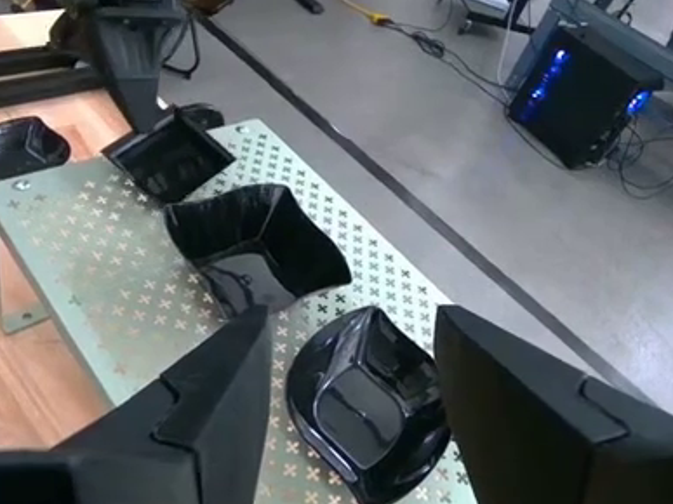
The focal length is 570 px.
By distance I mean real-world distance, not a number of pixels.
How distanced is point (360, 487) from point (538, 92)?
2890 millimetres

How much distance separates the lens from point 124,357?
284 mm

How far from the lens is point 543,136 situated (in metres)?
2.85

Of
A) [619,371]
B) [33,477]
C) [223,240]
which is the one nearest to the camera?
[33,477]

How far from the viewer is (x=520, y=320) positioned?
193.4cm

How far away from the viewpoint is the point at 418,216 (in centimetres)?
216.2

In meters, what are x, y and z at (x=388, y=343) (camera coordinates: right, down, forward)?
(0.029, 0.051, 0.321)

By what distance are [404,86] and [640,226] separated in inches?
50.53

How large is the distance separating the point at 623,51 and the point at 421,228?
1437 millimetres

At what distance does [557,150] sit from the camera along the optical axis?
9.248 ft

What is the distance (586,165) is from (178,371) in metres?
3.06

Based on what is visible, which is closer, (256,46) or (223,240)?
(223,240)

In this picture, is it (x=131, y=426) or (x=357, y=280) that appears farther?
(x=357, y=280)

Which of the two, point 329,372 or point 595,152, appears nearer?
point 329,372

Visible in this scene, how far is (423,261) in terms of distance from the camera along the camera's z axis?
78.60 inches

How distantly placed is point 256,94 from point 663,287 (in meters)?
1.84

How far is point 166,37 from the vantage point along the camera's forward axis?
35.8cm

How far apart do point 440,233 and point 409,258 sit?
21.4 centimetres

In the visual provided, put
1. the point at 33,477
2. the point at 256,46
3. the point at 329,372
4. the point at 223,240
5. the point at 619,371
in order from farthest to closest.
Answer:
the point at 256,46 → the point at 619,371 → the point at 223,240 → the point at 329,372 → the point at 33,477

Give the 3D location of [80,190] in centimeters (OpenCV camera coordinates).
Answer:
(-16.2, -3.9, 34.8)

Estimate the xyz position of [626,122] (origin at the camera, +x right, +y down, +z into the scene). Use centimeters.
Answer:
(135.1, -60.7, 267.5)

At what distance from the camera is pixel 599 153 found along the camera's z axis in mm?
2781

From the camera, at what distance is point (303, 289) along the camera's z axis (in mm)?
327
